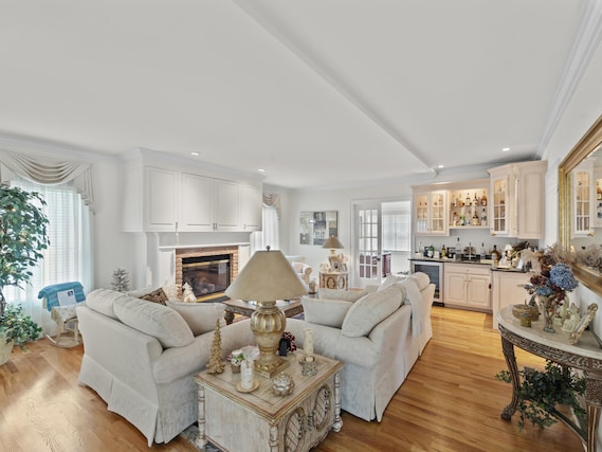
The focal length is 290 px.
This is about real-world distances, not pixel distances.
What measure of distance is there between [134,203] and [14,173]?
1.33 m

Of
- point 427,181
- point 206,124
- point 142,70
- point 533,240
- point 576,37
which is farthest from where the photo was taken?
point 427,181

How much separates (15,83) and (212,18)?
6.21 ft

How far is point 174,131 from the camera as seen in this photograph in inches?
136

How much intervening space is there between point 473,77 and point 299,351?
2502 millimetres

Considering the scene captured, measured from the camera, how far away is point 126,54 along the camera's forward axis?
6.35 ft

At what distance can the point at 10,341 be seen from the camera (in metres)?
3.28

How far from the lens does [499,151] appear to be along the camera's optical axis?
4272mm

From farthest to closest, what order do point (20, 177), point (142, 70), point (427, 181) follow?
point (427, 181) → point (20, 177) → point (142, 70)

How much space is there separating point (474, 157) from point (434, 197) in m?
1.19

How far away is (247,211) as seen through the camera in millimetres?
5869

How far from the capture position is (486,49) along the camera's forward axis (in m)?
1.84

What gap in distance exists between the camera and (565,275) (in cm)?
173

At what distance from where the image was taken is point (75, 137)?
12.0 feet

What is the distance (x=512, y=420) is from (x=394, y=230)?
4.52 meters

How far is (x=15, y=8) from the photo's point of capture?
61.7 inches

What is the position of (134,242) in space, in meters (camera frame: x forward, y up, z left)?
(4.77, -0.27, 2.67)

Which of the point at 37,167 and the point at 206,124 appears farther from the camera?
the point at 37,167

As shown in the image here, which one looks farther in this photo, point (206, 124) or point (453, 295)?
point (453, 295)

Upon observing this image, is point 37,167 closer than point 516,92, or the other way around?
point 516,92

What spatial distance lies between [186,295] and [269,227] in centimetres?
326

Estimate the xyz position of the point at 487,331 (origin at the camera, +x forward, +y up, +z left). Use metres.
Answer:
(4.03, -1.49, -2.64)

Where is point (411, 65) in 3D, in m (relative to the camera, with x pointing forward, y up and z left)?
(2.02, 1.13, -0.78)
